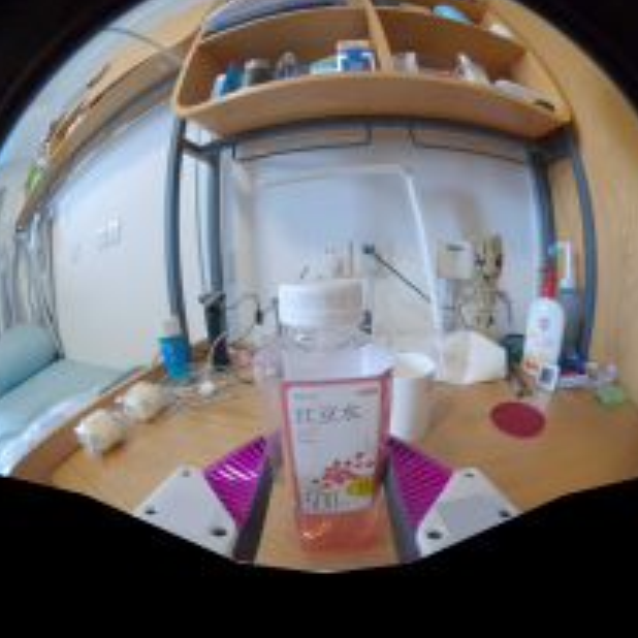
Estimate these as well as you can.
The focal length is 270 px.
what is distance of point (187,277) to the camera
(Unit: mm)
688mm
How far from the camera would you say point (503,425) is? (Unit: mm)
260mm
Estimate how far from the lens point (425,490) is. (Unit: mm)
87mm
